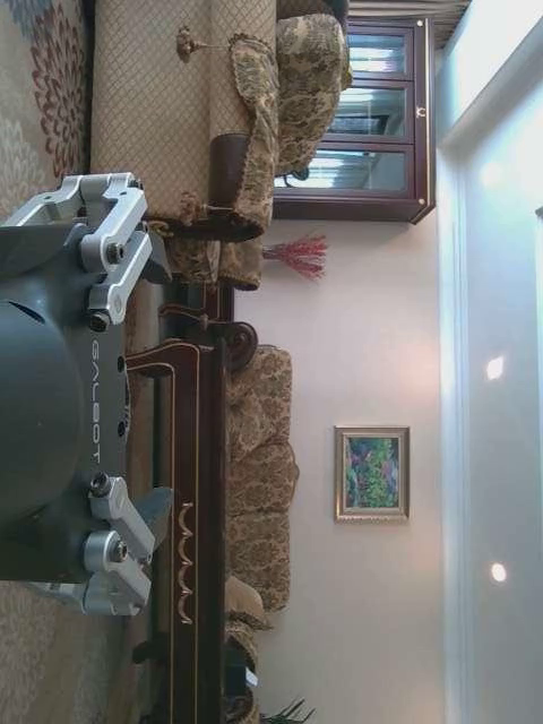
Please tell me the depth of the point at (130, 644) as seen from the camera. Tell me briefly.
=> Roughly 2.29 meters from the viewpoint.
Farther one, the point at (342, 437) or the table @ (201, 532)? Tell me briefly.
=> It's the point at (342, 437).
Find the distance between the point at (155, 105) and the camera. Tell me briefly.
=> About 1.54 meters from the camera.
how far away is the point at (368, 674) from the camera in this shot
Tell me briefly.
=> Depth: 3.76 meters.
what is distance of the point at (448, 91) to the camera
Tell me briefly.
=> The depth is 3.79 meters.
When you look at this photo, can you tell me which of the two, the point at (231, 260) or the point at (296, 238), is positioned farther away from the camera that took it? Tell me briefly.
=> The point at (296, 238) is further.
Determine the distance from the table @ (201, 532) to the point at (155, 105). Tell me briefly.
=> About 1.55 meters apart.
